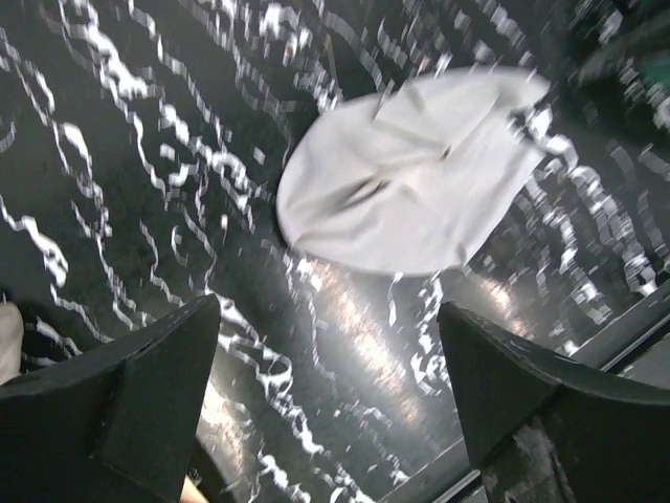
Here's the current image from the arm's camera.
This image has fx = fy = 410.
1. Sideways adjustment for the light grey soft fabric underwear @ (399, 182)? I need it in mm. Count right as positive.
54
2. Find the depth of the light grey soft fabric underwear @ (399, 182). I need it in mm.
345
